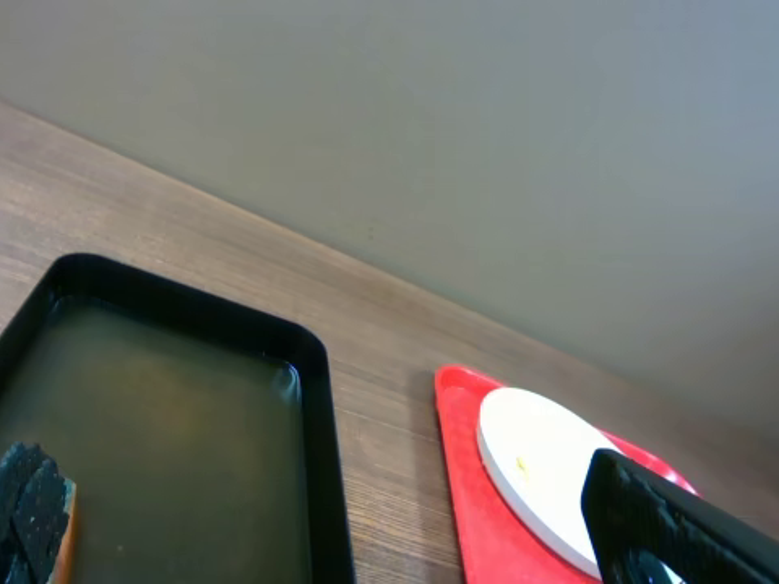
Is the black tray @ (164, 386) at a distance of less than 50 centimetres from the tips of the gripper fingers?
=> yep
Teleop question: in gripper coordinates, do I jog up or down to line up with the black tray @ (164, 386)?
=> down
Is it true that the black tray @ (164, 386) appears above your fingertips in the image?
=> yep
